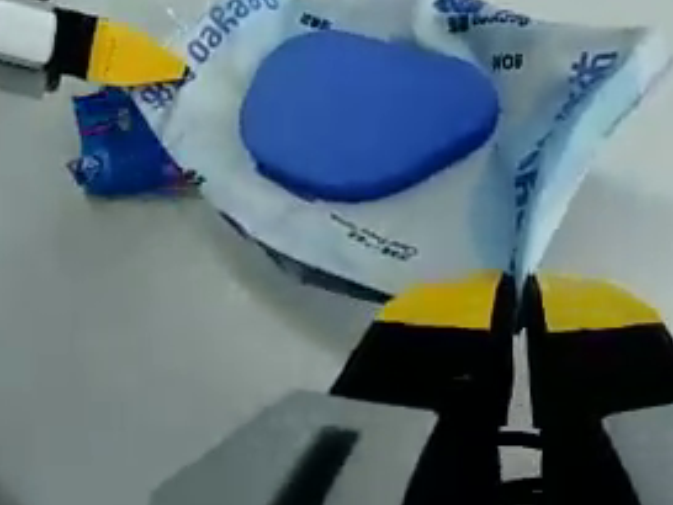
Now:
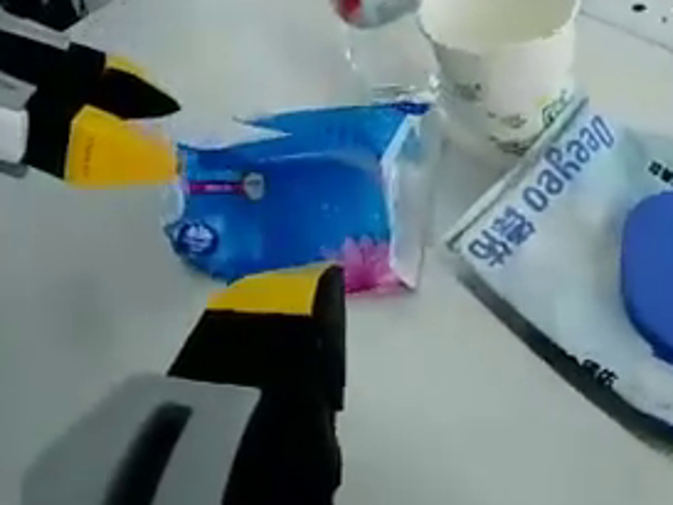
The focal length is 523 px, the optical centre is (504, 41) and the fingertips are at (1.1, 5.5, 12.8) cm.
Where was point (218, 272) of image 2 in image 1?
[105, 190]
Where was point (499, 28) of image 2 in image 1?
out of view
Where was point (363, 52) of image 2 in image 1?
[175, 3]
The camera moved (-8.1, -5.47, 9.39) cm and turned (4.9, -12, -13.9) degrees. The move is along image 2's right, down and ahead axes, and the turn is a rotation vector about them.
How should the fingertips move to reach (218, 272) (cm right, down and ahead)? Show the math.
In image 1: (105, 190)
Lens distortion: too large to triangulate
Depth by eye ≈ 20.9 cm
Right of the camera ≈ -14.0 cm
Down from the camera ≈ 11.3 cm
From the fingertips = (right, down, depth) − fingertips = (-14.0, 11.3, 20.9) − (1.1, 5.5, 12.8) = (-15.1, 5.8, 8.1) cm
Would closing now pinch that exact spot? no
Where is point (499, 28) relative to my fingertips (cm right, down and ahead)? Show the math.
In image 1: out of view, so can't triangulate
Depth by eye ≈ 26.1 cm
Right of the camera = (x − centre x) × depth ÷ focal length = (499 − 504) × 26.1 ÷ 523 = -0.2 cm
Down from the camera = (y − centre y) × depth ÷ focal length = (28 − 41) × 26.1 ÷ 523 = -0.6 cm
From the fingertips = (right, down, depth) − fingertips = (-0.2, -0.6, 26.1) − (1.1, 5.5, 12.8) = (-1.3, -6.1, 13.3) cm
Would closing now pinch that exact spot? no
